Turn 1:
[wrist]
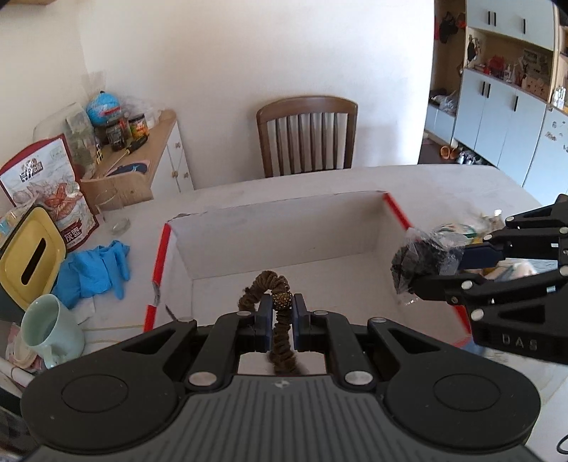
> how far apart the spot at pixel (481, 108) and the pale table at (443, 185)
Roughly 219.4 cm in a straight line.
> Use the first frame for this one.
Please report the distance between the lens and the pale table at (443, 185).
I'd estimate 53.0 cm.
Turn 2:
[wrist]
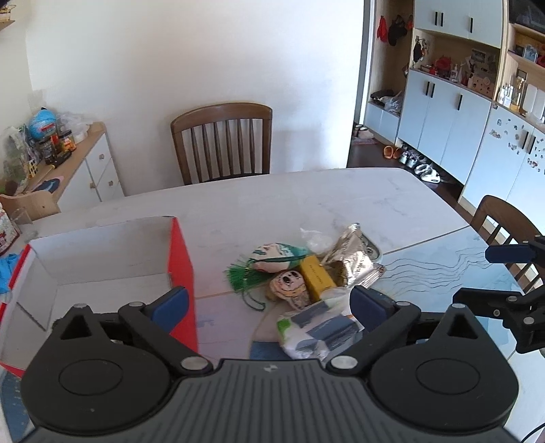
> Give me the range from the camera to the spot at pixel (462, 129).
I'd say 156.7 cm.
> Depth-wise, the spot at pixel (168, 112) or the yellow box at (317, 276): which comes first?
I'd say the yellow box at (317, 276).
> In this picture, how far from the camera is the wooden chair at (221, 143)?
It's about 113.5 cm away.
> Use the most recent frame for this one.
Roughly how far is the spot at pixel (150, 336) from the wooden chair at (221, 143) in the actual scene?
Straight line: 116.1 cm.
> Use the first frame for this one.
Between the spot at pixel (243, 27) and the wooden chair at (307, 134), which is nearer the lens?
the spot at pixel (243, 27)
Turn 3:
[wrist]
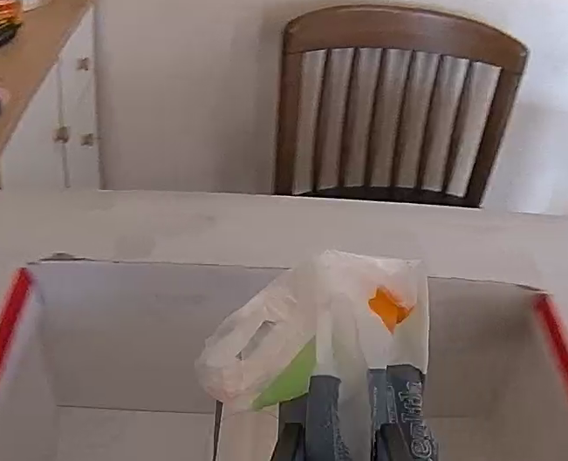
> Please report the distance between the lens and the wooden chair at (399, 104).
119.8 cm from the camera.
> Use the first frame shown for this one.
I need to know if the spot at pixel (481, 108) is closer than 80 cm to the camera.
Nope
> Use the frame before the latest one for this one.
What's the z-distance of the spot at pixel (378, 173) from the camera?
Around 62.7 cm.
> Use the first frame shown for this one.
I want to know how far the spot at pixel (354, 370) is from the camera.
Roughly 6.2 cm from the viewpoint.
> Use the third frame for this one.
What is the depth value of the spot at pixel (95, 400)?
Depth: 37.4 cm.
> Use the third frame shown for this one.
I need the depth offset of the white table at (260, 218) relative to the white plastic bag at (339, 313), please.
Close to 42.5 cm.
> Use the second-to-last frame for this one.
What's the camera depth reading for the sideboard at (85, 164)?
The sideboard at (85, 164) sits about 71.9 cm away.
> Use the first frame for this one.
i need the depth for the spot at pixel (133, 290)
Looks like 35.9 cm.
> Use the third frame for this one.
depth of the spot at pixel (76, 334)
Approximately 34.7 cm.
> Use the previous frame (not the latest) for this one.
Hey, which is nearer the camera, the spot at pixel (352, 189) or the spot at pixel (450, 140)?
The spot at pixel (352, 189), I think.
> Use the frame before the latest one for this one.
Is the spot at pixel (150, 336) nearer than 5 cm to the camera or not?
Nope
